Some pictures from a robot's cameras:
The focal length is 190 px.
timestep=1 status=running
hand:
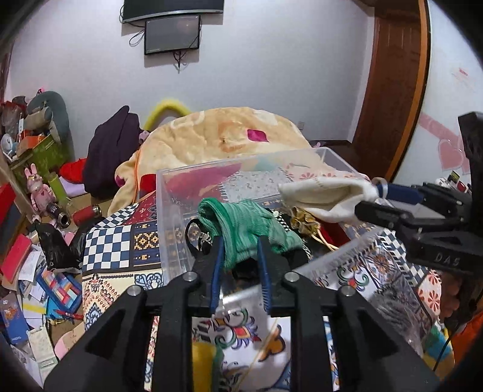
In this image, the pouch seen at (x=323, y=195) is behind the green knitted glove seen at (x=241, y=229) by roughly 5.8 cm.
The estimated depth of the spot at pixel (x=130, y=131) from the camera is 66.4 cm.
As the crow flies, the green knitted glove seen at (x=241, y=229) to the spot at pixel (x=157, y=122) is 146.1 cm.
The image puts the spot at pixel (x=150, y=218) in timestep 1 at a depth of 30.4 cm.
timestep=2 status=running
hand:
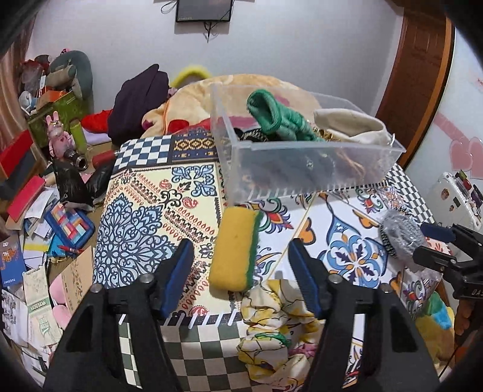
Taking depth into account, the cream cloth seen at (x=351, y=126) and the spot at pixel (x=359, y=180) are 7.6 cm apart.
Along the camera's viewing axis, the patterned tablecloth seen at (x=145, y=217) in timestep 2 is 16.9 cm out.
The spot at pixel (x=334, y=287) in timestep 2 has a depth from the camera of 6.7 cm.
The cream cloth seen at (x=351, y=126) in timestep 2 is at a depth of 21.6 cm.
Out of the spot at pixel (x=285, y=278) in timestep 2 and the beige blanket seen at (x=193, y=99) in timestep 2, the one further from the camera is the beige blanket seen at (x=193, y=99) in timestep 2.
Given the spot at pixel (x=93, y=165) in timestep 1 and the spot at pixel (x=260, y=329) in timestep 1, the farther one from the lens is the spot at pixel (x=93, y=165) in timestep 1.
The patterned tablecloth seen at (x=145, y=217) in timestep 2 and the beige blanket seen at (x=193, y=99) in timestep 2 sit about 63.8 cm from each other.
